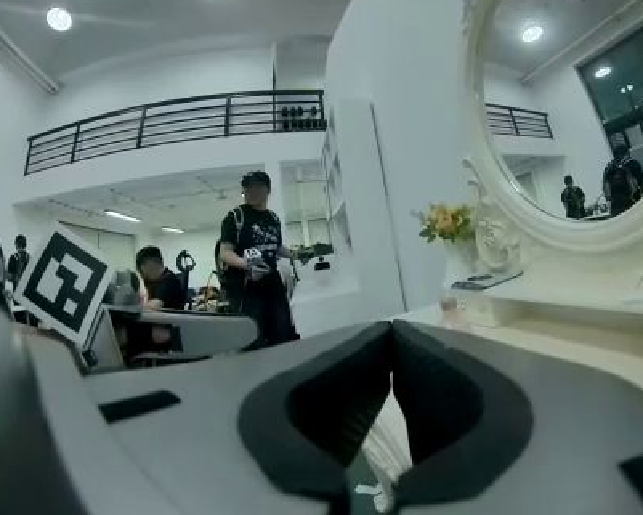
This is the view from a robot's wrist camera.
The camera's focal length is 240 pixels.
### How much distance lies between point (291, 52) and point (339, 44), point to point?
1) 6.11 m 2) 3.75 m 3) 2.30 m
3) 2.30 m

### How much distance lies between point (444, 26) and point (191, 352), point to point?
1) 0.94 m 2) 0.66 m
1) 0.94 m

### How much distance lies between point (233, 106) and point (611, 244), point to point?
1) 17.44 m 2) 2.13 m 3) 4.30 m 4) 8.66 m
3) 4.30 m

### For this image, is point (611, 244) less than 0.085 m away from the camera?
1) No 2) Yes
1) No

### What's the z-distance of point (191, 352) from the camera?
1) 0.19 m 2) 0.11 m
1) 0.19 m

